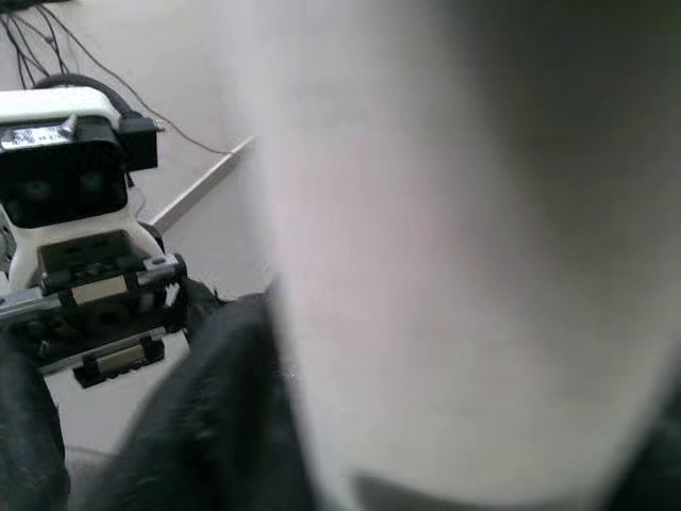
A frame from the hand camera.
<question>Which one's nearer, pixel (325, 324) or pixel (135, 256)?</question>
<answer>pixel (325, 324)</answer>
